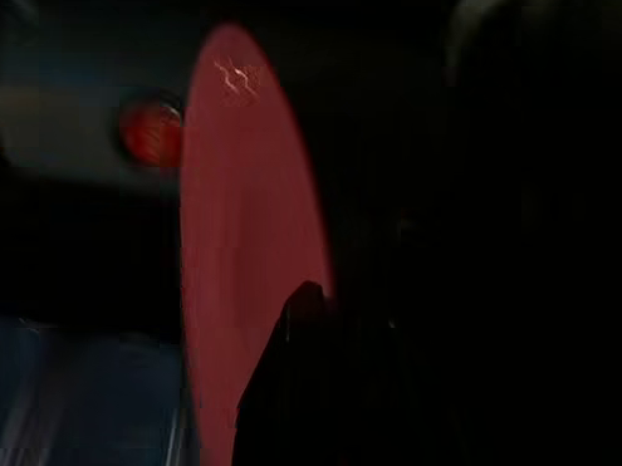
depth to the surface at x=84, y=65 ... 24.6 cm
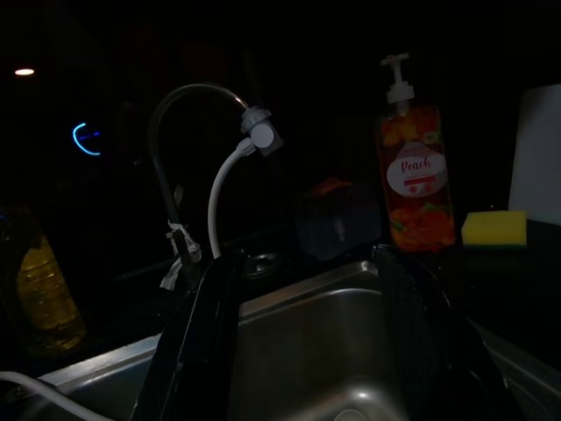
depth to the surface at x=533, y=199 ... 49.0 cm
